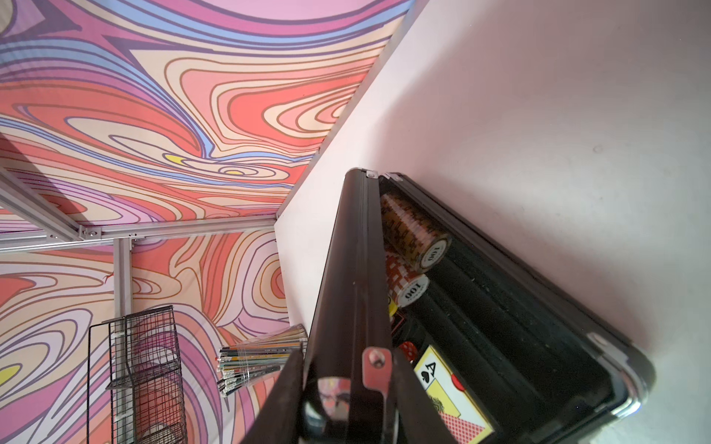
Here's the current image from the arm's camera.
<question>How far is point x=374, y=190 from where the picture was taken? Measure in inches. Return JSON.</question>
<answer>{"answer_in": 7.9}</answer>
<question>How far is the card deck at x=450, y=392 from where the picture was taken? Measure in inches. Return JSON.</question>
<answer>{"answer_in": 8.4}</answer>
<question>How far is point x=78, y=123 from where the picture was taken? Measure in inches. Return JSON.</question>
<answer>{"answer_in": 13.1}</answer>
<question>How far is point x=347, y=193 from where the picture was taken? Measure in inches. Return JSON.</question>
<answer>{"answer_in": 7.5}</answer>
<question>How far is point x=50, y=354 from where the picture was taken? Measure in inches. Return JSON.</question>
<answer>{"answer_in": 20.5}</answer>
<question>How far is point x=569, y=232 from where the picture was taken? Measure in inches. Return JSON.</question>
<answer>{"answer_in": 6.1}</answer>
